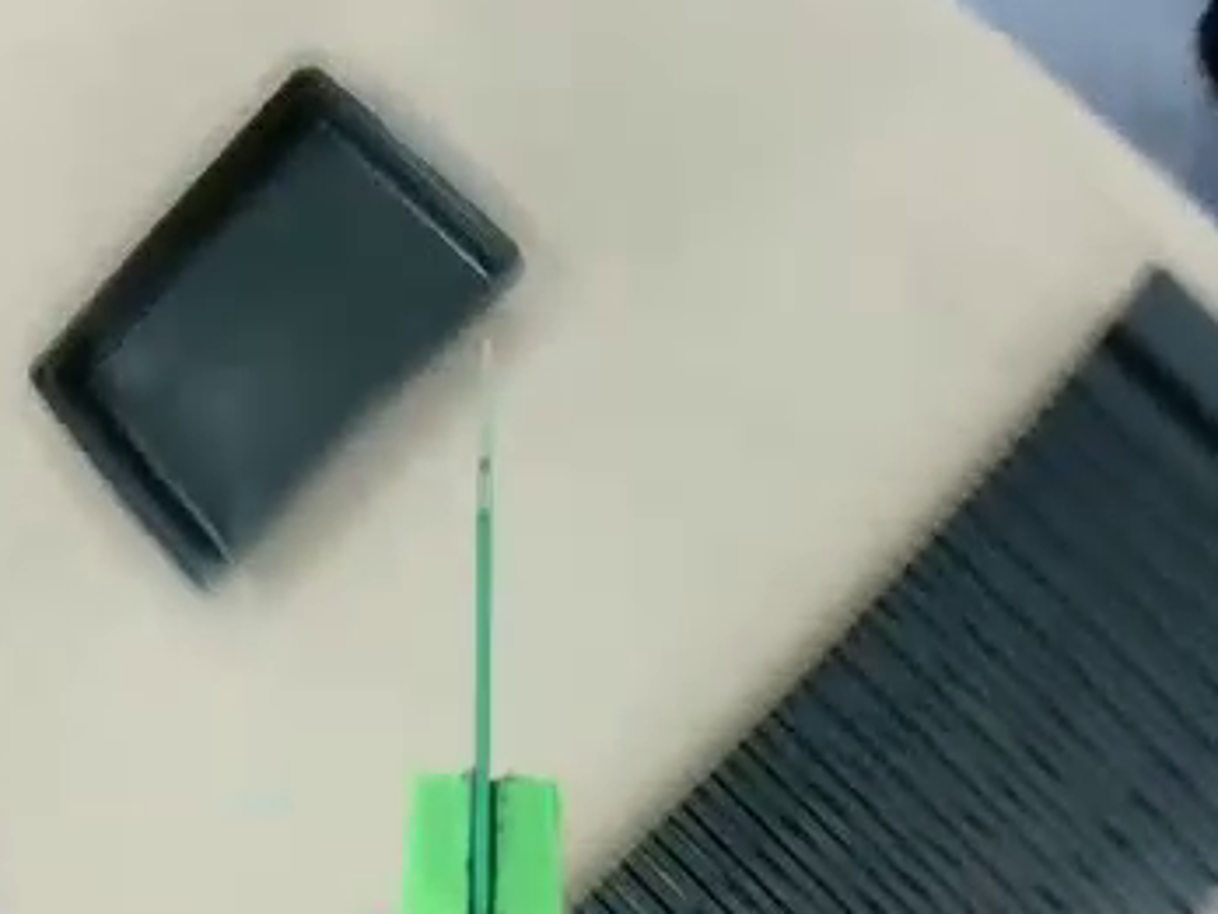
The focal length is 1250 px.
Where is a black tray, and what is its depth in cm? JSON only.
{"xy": [313, 267], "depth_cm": 53.7}
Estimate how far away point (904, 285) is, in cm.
46.7
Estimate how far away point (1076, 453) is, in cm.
41.9
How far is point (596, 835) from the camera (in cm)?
47.9
